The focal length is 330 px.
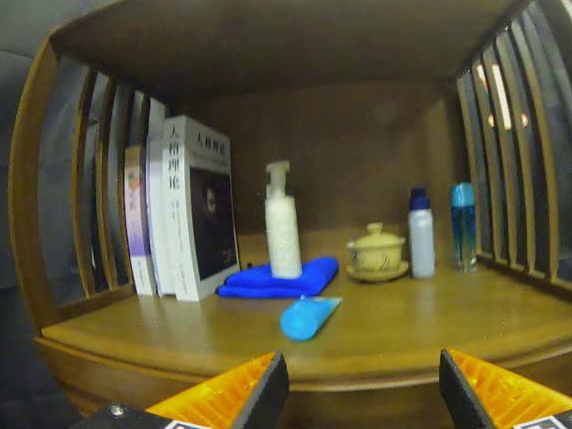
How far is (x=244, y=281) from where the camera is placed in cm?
41.9

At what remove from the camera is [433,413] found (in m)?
0.166

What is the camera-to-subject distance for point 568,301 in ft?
0.683

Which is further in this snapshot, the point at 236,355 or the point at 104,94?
the point at 104,94

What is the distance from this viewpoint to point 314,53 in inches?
16.41

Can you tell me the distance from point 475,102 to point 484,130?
59 millimetres

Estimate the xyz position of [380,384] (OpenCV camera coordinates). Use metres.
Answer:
(0.055, 0.126, 0.178)

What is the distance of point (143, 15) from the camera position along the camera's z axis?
28.3 centimetres

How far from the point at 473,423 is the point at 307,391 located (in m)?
0.133

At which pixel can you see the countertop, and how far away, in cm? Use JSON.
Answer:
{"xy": [411, 335], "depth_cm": 23.4}

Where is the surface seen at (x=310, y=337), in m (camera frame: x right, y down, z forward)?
(0.017, 0.120, 0.262)

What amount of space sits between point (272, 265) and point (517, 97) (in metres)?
0.406

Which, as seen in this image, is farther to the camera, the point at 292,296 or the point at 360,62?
the point at 360,62

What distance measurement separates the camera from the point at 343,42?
1.258 ft

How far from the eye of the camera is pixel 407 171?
51.3 centimetres

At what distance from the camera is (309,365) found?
21.1 centimetres

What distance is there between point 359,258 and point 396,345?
0.206m

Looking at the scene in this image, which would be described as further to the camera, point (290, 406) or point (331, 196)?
point (331, 196)
